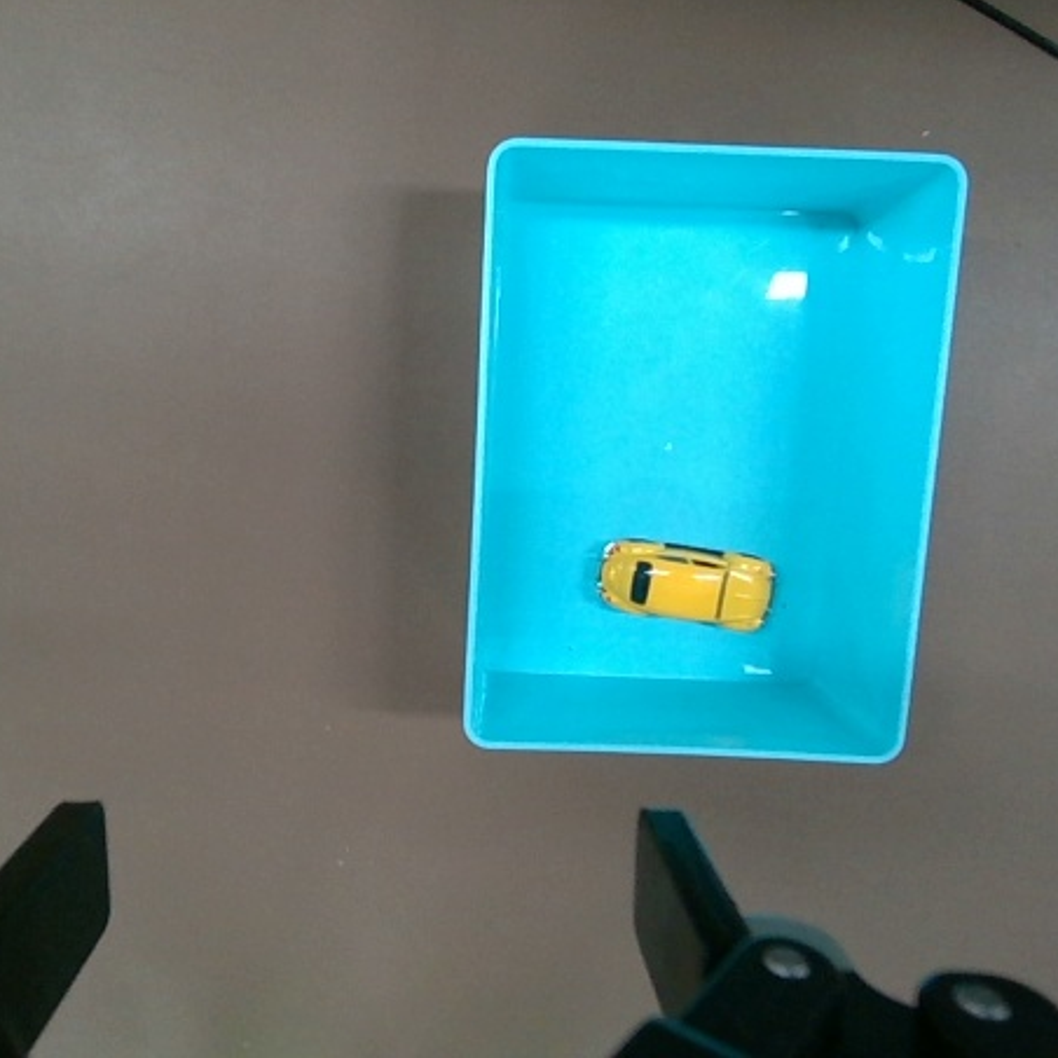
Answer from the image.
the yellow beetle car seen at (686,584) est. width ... 0.044 m
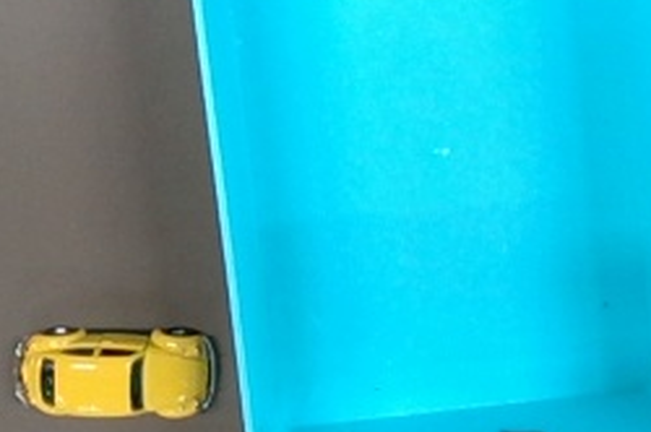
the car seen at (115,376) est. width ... 0.046 m
